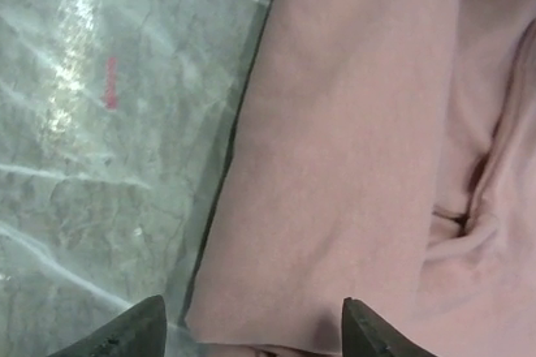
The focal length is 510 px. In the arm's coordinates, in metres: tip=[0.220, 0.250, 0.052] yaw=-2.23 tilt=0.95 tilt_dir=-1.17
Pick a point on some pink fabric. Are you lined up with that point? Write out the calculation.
Pink fabric: at (454, 164)
Where the gripper would land if lowered vertically: (225, 302)
Gap right in the picture ~ 0.137 m
Gap up in the picture ~ 0.049 m
Picture right, in the arm's axes = (cos(yaw), sin(yaw)) = (cos(-2.23), sin(-2.23)) = (-0.612, -0.790)
Picture up, in the arm's axes = (-sin(yaw), cos(yaw)) = (0.790, -0.612)
Move = gap right * picture right + gap up * picture up = 0.137 * (-0.612, -0.790) + 0.049 * (0.790, -0.612) = (-0.045, -0.138) m
New position = tip + move = (0.220, 0.250) + (-0.045, -0.138) = (0.175, 0.112) m
Distance to move = sqrt((-0.045)**2 + (-0.138)**2) = 0.145 m
Lined up (within 0.02 m)? 0.145 >= 0.02, so no
